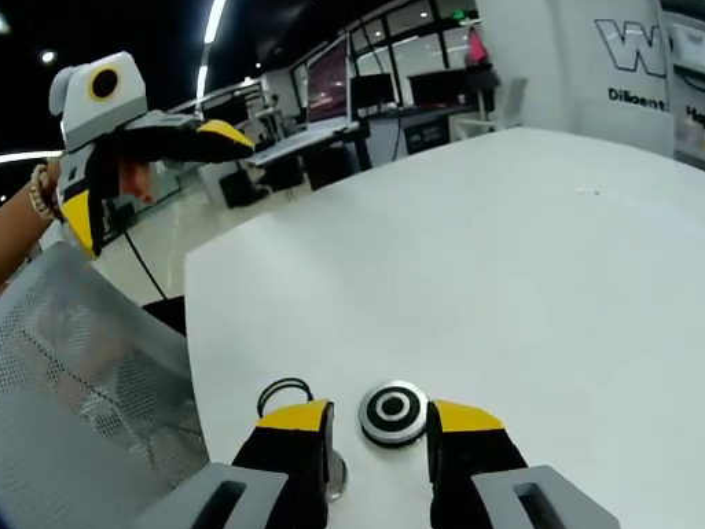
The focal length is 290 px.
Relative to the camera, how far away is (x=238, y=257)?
41.0 centimetres

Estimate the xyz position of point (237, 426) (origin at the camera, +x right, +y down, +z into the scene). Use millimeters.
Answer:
(-86, 117, 177)

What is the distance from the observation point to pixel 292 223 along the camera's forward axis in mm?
470

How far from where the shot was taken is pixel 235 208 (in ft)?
10.697

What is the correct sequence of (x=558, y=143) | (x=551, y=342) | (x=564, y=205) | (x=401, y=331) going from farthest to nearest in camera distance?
(x=558, y=143)
(x=564, y=205)
(x=401, y=331)
(x=551, y=342)

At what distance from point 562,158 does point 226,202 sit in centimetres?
359.6

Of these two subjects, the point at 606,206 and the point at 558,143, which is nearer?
the point at 606,206

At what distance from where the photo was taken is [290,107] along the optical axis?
14.579ft

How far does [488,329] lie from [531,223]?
0.616ft

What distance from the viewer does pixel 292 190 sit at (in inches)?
129.39

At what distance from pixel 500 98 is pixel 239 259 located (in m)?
2.318

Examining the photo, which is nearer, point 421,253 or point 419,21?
point 421,253

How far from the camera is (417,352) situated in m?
0.203

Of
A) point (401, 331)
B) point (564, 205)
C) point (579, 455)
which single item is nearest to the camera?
point (579, 455)

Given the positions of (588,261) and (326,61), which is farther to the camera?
(326,61)

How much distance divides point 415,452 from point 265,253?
32.7 cm

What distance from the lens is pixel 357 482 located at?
131 millimetres

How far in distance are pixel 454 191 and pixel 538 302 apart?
27.7 centimetres

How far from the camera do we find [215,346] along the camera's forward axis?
0.840 ft

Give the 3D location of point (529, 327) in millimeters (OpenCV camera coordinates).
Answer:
(134, 50, 189)

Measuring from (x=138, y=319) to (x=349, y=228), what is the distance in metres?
0.296

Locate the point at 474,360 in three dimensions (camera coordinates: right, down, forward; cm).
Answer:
(8.4, 6.8, 18.2)

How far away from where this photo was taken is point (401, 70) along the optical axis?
323.0 cm
